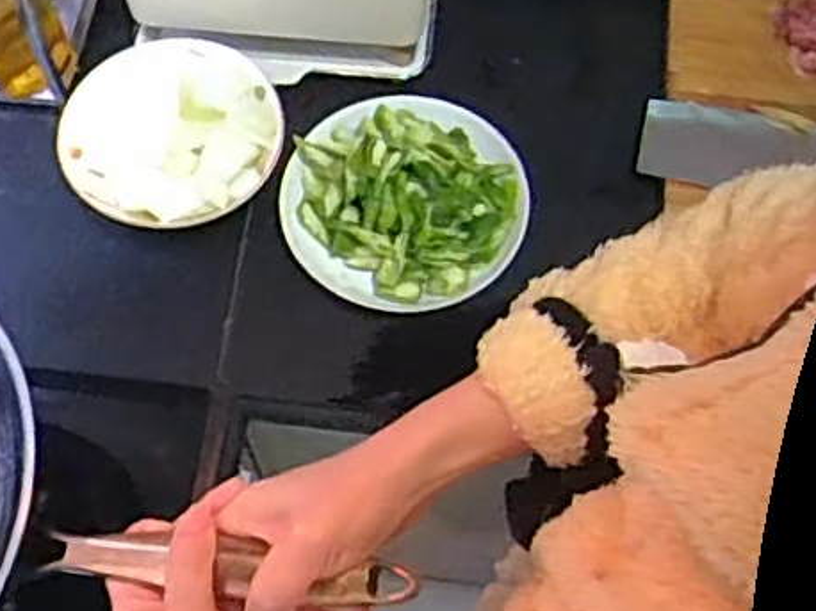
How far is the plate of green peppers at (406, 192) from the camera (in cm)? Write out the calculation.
Edges: (278, 204), (532, 204)
Real size ≈ 20.5 cm
Size in the image = 532 − 278 = 254 px
Focal length ≈ 1010 px
Depth = focal length × real size ÷ size in the image = 1010 × 20.5 ÷ 254 = 81.5 cm
